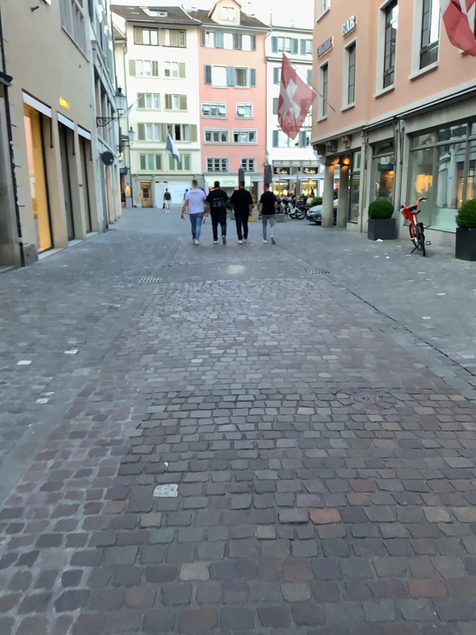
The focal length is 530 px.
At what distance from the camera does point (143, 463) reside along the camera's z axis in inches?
103

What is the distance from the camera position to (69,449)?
2.81 m

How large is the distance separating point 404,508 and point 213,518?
79 centimetres

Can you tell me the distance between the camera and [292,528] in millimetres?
2061

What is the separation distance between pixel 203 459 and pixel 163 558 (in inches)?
30.0

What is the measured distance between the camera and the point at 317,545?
1957 mm

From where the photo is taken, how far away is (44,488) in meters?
2.43

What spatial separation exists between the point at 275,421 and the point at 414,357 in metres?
1.73

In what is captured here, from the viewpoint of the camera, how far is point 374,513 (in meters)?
2.16

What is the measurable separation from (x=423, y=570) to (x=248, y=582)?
2.00ft

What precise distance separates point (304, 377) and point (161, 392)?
3.42 feet

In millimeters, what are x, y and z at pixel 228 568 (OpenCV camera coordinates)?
(-31, 894, 1844)

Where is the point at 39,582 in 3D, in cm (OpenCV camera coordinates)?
(-68, 93, 182)

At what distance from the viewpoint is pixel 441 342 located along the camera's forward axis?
4.70m

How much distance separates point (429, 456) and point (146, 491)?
1381 mm

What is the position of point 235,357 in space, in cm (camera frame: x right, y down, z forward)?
(-1, 38, 436)

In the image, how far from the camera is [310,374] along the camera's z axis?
3910 mm

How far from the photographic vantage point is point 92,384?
12.5 ft
